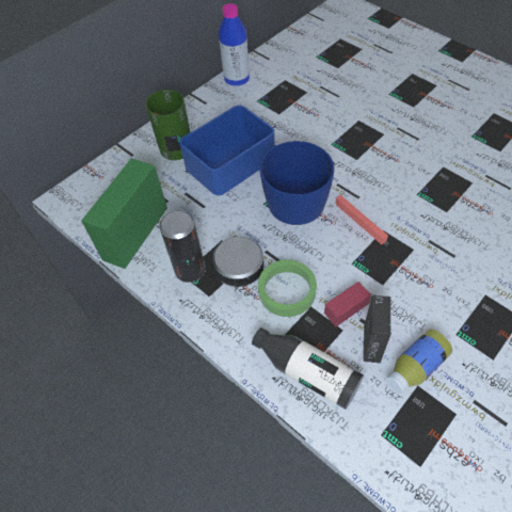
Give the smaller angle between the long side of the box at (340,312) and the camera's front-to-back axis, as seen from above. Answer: 59°
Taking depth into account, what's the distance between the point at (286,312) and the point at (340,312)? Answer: 8.7 centimeters
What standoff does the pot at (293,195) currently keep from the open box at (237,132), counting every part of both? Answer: 4.6 centimeters
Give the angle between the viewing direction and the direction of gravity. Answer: 34°
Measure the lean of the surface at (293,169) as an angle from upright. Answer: 8°
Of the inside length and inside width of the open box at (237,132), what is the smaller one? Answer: 10.4 centimeters
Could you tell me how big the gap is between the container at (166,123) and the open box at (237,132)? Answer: 1.4 centimeters
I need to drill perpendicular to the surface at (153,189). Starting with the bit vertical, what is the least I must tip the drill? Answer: 90°
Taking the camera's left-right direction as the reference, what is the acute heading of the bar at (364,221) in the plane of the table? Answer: 52°
